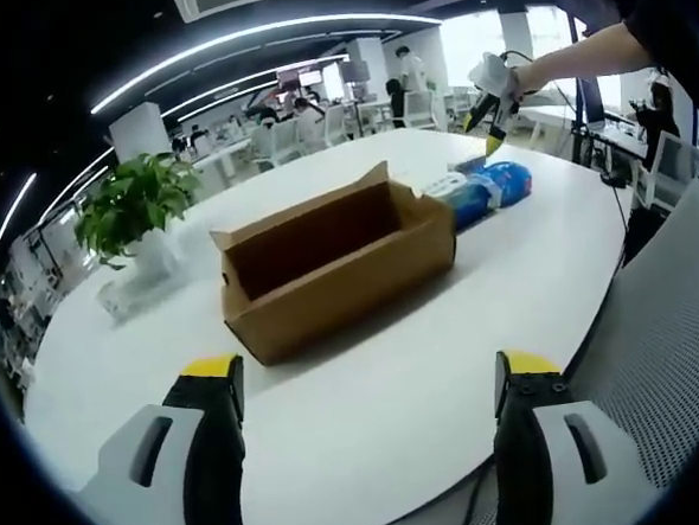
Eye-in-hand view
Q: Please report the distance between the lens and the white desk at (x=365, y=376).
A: The depth is 24.2 centimetres.
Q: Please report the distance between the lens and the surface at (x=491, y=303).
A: The depth is 26.7 centimetres.
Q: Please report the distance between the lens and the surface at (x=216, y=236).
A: The depth is 34.9 centimetres.
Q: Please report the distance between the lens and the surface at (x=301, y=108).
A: The depth is 267.4 centimetres.
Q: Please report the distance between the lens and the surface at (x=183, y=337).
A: The depth is 34.1 centimetres.
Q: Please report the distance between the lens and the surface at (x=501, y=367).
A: The depth is 9.0 centimetres.
